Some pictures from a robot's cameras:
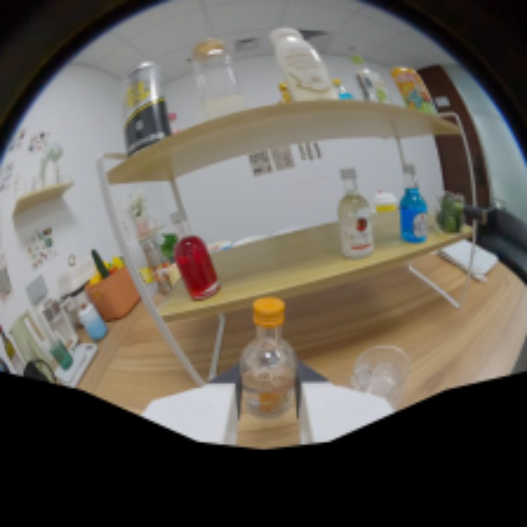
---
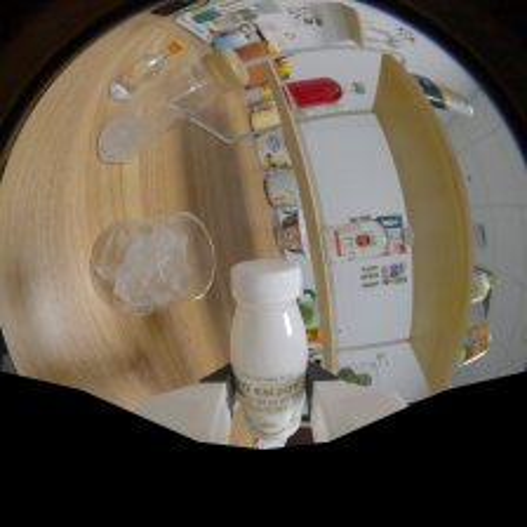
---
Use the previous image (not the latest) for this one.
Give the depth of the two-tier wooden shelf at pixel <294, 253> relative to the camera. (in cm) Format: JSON {"result_cm": 27.6}
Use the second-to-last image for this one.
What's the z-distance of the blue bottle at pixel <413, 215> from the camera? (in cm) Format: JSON {"result_cm": 19.1}
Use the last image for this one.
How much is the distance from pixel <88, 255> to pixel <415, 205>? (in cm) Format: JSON {"result_cm": 41.1}
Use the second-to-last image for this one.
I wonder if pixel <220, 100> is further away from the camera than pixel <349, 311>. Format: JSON {"result": false}
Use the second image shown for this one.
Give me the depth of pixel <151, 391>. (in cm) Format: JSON {"result_cm": 15.1}
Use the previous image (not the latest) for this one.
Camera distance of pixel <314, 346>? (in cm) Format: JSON {"result_cm": 31.4}
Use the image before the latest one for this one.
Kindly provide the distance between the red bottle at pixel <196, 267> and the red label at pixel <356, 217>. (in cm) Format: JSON {"result_cm": 17.2}
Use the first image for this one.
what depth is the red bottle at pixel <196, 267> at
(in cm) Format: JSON {"result_cm": 20.6}
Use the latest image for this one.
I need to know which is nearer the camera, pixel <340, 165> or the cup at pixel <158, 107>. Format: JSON {"result": "cup at pixel <158, 107>"}
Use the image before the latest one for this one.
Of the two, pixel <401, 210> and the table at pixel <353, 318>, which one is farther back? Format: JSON {"result": "table at pixel <353, 318>"}
